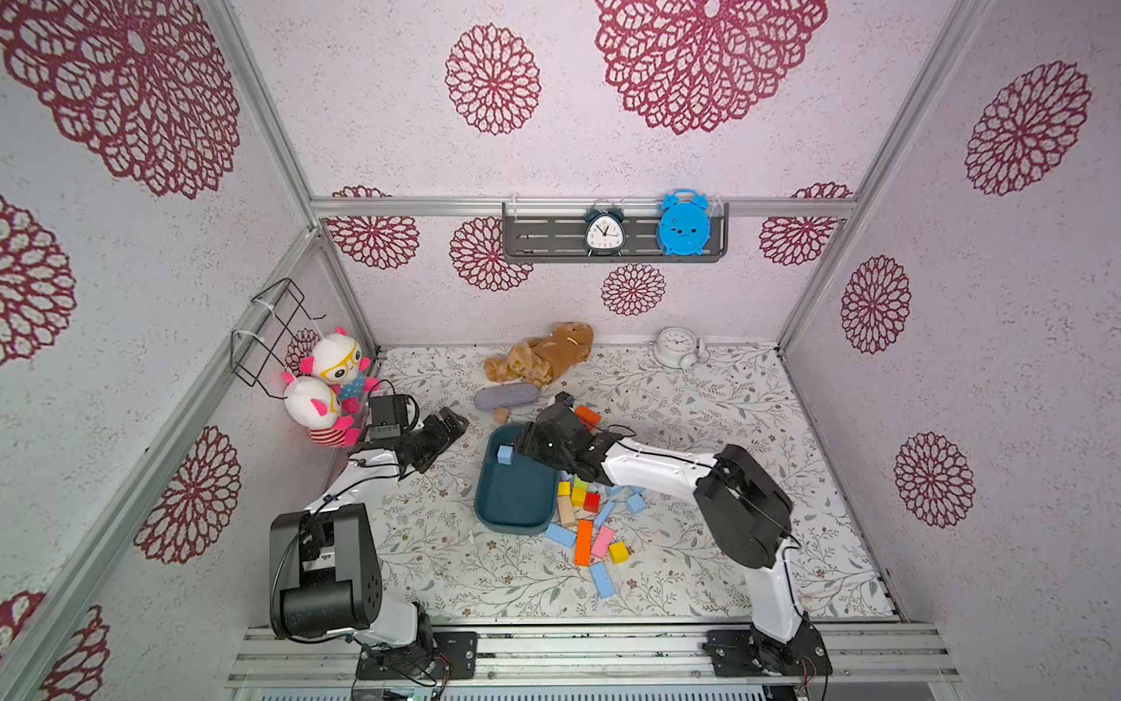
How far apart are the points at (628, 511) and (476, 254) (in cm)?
69.7
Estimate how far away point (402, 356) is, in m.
1.224
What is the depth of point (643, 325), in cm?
124.4
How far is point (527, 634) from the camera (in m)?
0.788
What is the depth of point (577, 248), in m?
0.954
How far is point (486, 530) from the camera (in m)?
0.894
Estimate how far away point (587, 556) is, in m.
0.859
